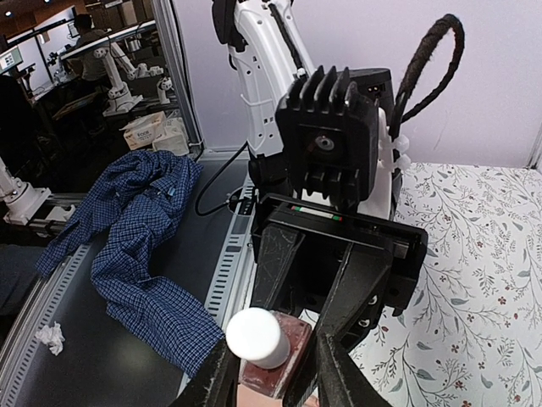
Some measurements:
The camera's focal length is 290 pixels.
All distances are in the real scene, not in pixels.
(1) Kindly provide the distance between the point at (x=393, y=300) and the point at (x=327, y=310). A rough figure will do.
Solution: 59 millimeters.
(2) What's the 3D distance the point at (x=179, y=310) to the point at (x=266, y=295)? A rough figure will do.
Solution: 351 millimeters.
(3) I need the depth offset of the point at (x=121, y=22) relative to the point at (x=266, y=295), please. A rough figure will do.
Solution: 3123 millimeters.
